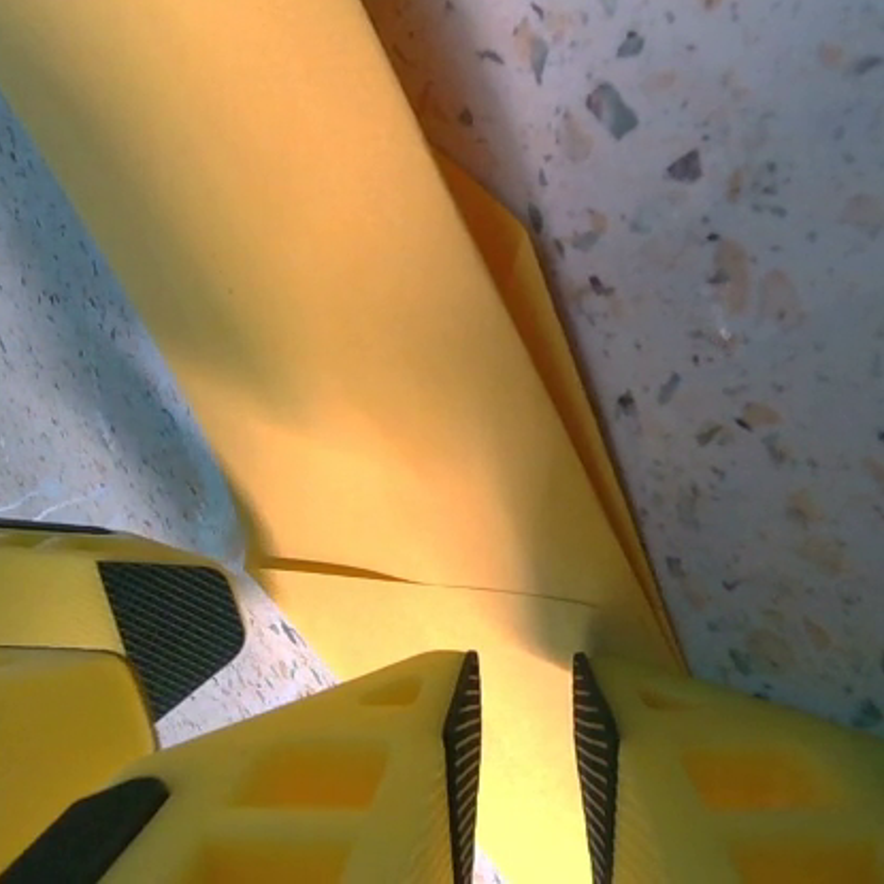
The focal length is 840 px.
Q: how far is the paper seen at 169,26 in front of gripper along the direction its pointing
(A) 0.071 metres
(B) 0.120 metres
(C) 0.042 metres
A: (C) 0.042 metres
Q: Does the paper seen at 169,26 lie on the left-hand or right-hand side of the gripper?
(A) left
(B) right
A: (A) left
